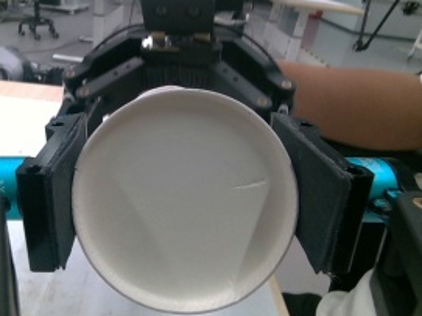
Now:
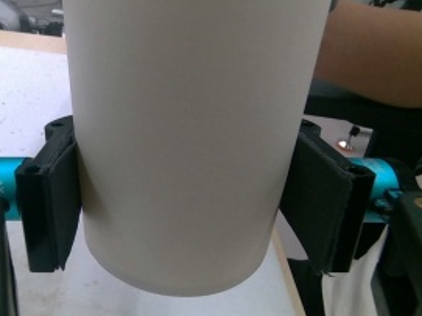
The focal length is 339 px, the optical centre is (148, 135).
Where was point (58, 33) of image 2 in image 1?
[59, 79]
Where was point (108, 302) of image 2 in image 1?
out of view
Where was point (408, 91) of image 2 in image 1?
[376, 135]
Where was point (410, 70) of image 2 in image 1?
[375, 118]
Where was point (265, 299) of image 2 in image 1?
out of view
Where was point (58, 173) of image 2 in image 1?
on the gripper
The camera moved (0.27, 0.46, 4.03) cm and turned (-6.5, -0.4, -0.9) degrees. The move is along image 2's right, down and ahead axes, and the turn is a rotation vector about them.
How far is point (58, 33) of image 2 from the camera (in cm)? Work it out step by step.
Same point in image 1: (59, 79)
Lens distortion: small
Without the rotation = (59, 79) rotated by (6.5, 0.4, 0.9) degrees = (60, 37)
Disparity in y = 37 − 33 = 4 px, too small to triangulate
Estimated depth ≈ 183.8 cm
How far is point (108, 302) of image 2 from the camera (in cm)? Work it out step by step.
Same point in image 1: out of view, so can't triangulate
Estimated depth ≈ 19.3 cm
